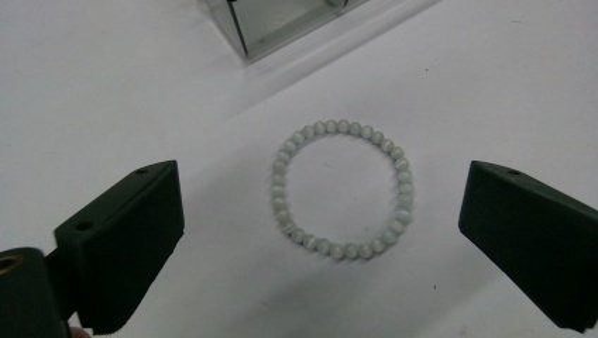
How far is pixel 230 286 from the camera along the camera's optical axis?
0.412ft

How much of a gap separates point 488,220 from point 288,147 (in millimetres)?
87

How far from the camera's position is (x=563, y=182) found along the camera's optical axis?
0.428 feet

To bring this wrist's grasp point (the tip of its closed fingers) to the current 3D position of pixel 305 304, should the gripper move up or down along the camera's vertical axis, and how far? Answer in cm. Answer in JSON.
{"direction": "down", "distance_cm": 4.6}

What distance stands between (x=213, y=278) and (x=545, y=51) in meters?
0.20

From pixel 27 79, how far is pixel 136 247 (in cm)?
17.1

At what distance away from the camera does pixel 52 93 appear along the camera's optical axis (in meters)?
0.17

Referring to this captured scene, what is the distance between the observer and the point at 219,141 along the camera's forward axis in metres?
0.15

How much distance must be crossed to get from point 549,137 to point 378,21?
102 mm

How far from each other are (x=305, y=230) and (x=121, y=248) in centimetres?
7.7

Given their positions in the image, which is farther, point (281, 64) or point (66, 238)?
point (281, 64)

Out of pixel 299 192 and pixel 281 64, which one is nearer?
pixel 299 192

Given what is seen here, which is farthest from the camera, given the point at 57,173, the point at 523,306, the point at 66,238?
the point at 57,173

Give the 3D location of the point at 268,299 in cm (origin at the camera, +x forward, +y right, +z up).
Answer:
(12.3, -1.2, -5.2)

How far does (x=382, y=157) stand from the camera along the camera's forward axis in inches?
5.55

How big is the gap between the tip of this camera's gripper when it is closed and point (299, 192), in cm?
2.6

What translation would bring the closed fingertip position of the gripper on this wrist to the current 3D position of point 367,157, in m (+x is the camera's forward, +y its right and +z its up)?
(0.028, 0.022, 0.013)

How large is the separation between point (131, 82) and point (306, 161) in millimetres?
108

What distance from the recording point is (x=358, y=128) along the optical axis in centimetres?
14.3

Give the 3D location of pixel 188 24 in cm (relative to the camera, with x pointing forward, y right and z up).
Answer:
(18.0, -6.6, 8.6)

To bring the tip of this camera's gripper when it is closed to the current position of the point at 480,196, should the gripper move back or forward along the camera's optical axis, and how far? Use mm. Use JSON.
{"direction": "back", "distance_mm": 27}

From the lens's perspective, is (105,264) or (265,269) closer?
(105,264)

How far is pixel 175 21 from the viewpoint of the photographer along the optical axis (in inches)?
7.18

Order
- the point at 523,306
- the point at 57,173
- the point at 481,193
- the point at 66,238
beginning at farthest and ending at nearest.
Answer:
the point at 57,173, the point at 523,306, the point at 481,193, the point at 66,238

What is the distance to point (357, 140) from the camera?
14.5cm

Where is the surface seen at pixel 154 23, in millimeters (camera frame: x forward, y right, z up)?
(183, -87, 88)

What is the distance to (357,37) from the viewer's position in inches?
6.59
